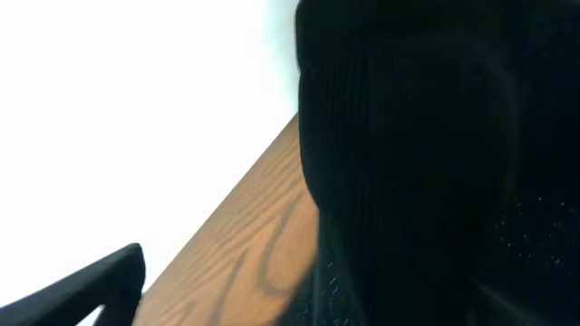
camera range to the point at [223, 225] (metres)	0.331
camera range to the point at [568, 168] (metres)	0.170
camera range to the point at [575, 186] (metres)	0.168
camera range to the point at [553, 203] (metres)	0.172
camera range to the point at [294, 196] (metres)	0.278
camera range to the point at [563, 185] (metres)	0.170
